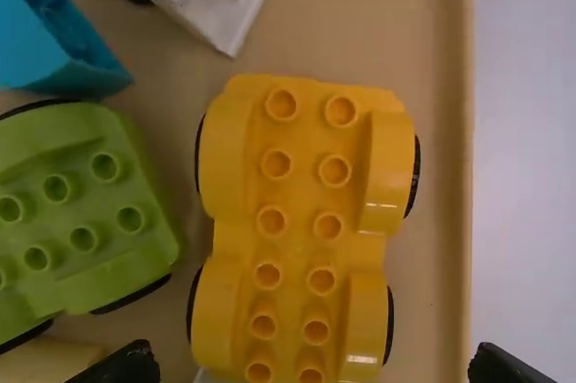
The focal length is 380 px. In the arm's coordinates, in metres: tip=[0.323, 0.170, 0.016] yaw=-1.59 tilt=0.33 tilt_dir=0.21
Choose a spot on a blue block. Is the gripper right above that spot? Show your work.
Blue block: pixel (51, 52)
Going straight down, the gripper lands at: (316, 333)
Offset right in the picture ~ -0.066 m
Offset up in the picture ~ 0.079 m
Picture right, in the arm's axes = (cos(yaw), sin(yaw)) = (cos(-1.59), sin(-1.59)) = (-0.019, -1.000)
Picture up, in the arm's axes = (-sin(yaw), cos(yaw)) = (1.000, -0.019)
Move = offset right * picture right + offset up * picture up = -0.066 * (-0.019, -1.000) + 0.079 * (1.000, -0.019) = (0.080, 0.064) m
New position = tip + move = (0.323, 0.170) + (0.080, 0.064) = (0.403, 0.234) m
Length of the move = sqrt(0.080**2 + 0.064**2) = 0.102 m
Lined up (within 0.02 m)? 0.102 >= 0.02, so no
